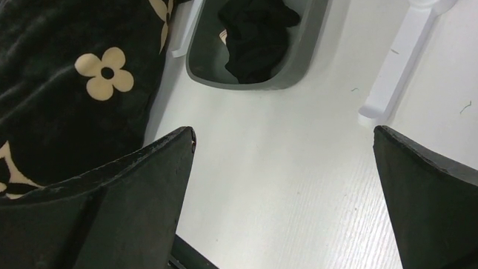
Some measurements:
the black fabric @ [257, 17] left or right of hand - left
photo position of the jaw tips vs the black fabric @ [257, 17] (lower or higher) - lower
